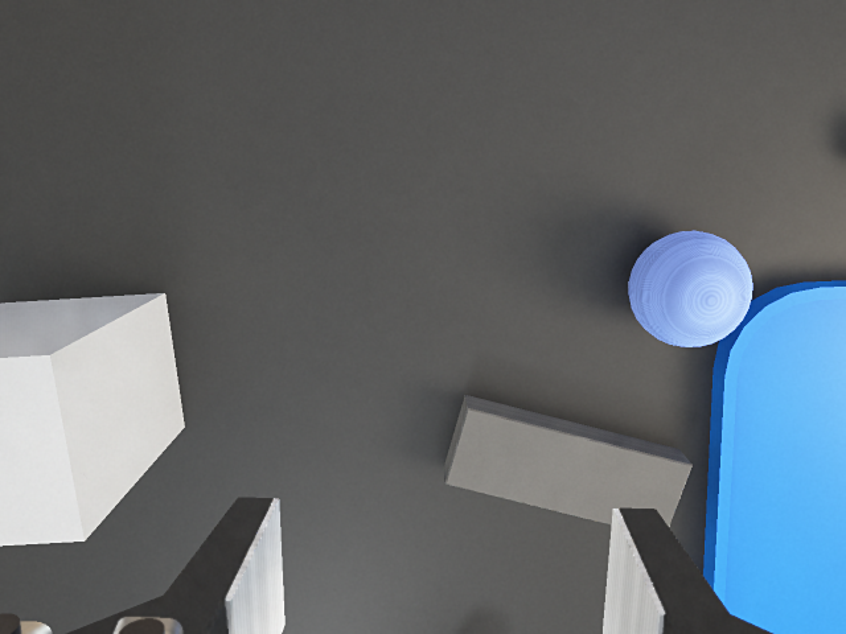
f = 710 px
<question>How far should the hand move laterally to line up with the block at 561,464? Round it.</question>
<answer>right by 4 centimeters</answer>
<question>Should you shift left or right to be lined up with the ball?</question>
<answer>right</answer>
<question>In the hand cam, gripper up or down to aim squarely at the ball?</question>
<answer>up</answer>
